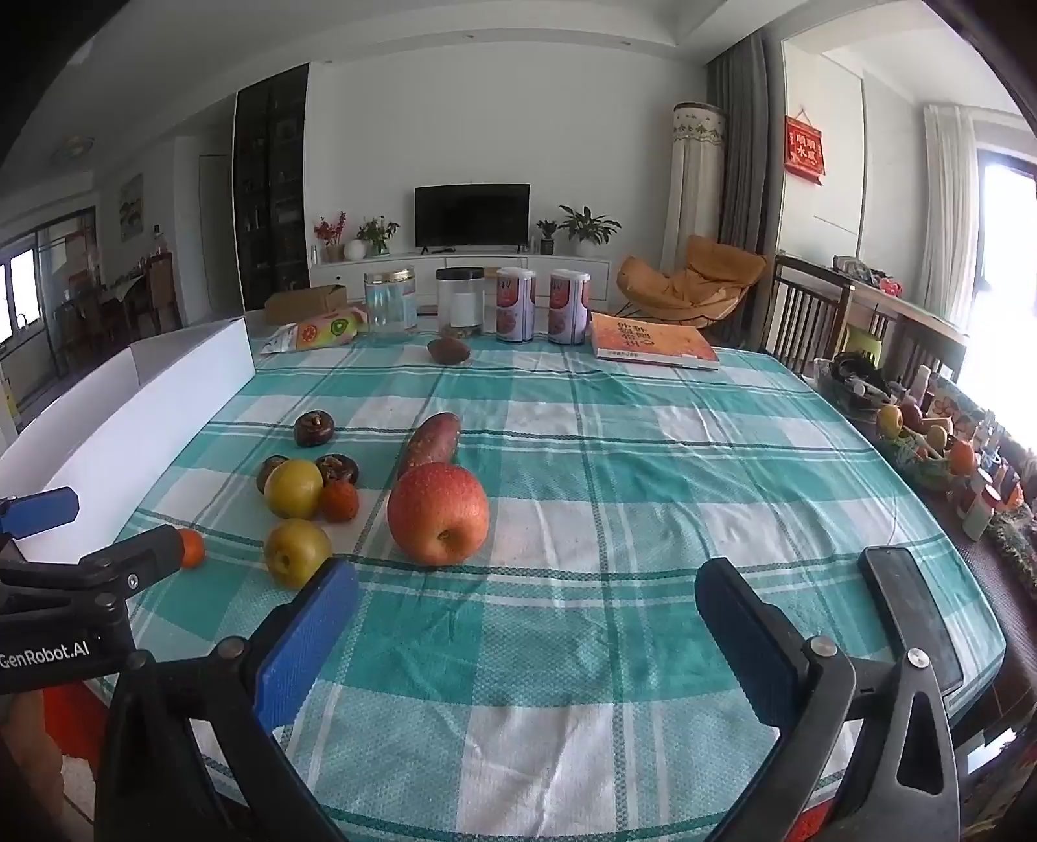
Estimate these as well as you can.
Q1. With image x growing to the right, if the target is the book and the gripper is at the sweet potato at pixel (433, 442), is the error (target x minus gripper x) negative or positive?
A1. positive

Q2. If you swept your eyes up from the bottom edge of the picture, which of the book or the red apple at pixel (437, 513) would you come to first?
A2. the red apple

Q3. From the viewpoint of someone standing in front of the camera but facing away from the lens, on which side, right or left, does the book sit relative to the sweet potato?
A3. right

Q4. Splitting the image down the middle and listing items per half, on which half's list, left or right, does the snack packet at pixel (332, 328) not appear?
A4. right

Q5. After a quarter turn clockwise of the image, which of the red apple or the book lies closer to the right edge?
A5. the book

